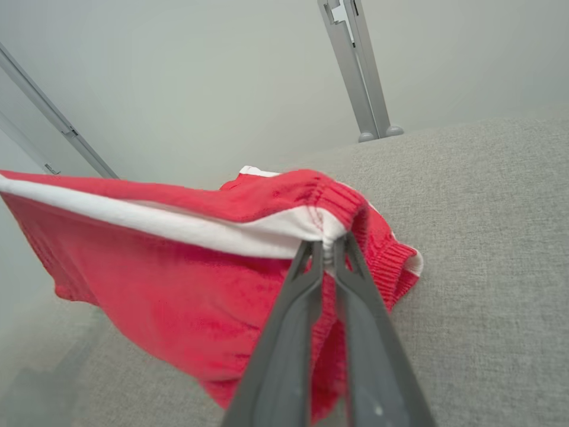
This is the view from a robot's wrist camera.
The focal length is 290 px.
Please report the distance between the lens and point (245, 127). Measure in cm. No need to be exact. ~79 cm
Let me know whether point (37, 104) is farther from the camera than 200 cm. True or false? false
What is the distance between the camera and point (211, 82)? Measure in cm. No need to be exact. ~73 cm
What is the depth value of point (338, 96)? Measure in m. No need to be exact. ~0.63 m
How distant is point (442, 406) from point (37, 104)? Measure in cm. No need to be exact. ~134 cm
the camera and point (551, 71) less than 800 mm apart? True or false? true
